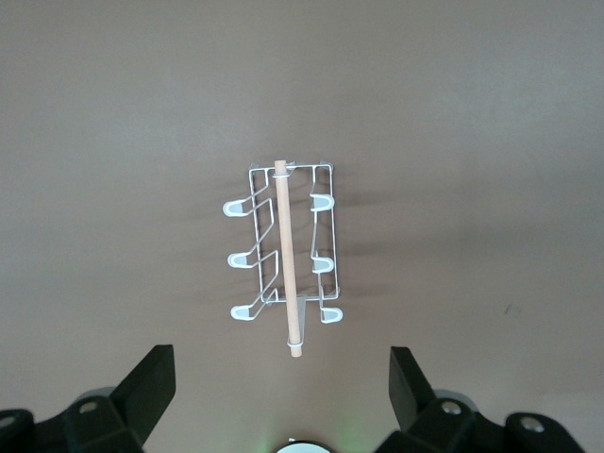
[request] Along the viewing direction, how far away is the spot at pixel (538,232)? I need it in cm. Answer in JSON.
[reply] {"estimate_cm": 60.4}
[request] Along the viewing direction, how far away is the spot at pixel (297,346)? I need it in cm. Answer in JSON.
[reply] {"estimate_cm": 46.8}
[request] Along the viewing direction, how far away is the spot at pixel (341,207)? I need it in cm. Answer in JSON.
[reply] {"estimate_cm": 60.5}
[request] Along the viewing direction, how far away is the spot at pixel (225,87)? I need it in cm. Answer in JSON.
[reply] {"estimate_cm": 57.1}
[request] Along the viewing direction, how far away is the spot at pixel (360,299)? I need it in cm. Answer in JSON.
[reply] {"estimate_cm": 63.8}
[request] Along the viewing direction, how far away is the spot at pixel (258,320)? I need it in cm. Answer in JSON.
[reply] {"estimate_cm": 65.2}
